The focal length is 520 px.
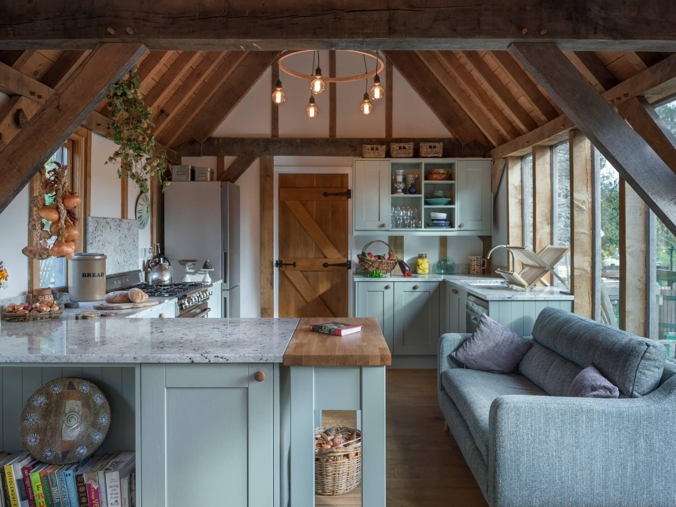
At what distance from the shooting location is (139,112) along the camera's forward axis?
2.83m

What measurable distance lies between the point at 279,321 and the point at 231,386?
0.83 m

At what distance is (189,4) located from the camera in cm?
256

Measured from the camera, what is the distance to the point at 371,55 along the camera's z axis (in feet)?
12.6

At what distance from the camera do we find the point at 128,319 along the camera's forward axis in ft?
9.69

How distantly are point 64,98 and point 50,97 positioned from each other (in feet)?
0.23

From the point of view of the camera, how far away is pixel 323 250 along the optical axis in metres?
6.35

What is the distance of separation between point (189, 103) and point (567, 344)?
4653 millimetres

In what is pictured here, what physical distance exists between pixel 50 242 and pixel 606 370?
3.72m

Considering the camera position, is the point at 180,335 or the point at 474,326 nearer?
the point at 180,335

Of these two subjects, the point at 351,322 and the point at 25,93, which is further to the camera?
the point at 25,93

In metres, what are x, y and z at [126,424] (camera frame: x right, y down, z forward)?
(-0.97, 0.78, 2.37)

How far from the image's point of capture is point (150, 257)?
555 cm

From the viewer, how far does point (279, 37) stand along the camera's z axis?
2.57 metres

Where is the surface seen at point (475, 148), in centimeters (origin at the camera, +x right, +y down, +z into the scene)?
(164, -126, 630)

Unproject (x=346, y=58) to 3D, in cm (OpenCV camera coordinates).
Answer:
(10, -238, 641)

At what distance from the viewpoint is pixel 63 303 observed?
11.5 feet

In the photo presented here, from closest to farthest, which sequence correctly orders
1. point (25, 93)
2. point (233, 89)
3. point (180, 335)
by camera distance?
point (180, 335), point (25, 93), point (233, 89)

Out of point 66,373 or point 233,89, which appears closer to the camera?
point 66,373

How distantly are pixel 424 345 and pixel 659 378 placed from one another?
3.36m

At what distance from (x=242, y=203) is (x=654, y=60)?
449 cm

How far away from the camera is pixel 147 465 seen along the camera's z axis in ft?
6.78

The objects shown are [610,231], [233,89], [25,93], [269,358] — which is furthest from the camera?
[233,89]
